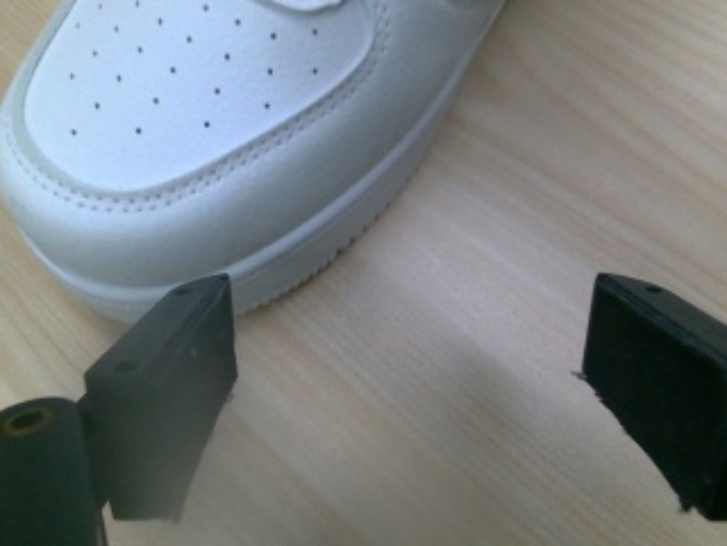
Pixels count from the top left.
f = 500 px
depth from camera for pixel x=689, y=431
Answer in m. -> Approximately 0.071 m.
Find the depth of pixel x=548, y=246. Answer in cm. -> Roughly 15.6 cm.
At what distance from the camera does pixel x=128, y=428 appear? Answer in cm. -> About 6.4 cm from the camera.
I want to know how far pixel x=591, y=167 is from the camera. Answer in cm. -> 16.2 cm from the camera.
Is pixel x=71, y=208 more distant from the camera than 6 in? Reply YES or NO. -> NO
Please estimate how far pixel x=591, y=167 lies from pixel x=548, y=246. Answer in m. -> roughly 0.032 m
